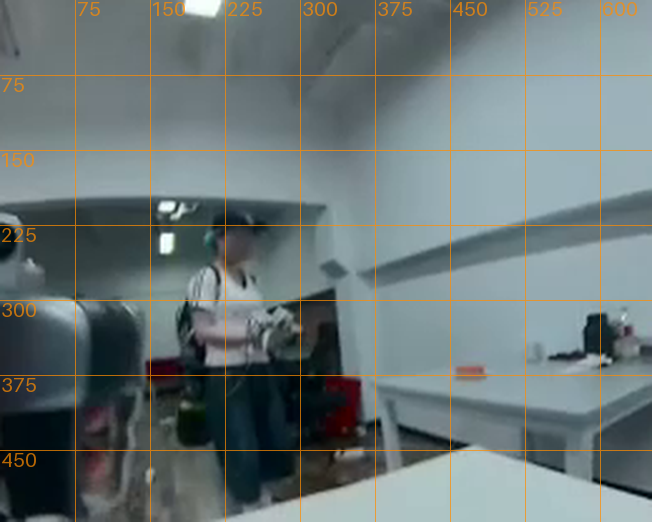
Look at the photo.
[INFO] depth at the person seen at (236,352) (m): 1.71
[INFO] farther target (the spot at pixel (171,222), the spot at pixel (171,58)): spot at pixel (171,222)
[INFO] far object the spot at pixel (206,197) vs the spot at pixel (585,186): spot at pixel (206,197)
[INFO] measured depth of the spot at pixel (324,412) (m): 2.74
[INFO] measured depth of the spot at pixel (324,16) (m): 2.86
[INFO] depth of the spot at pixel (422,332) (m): 2.78
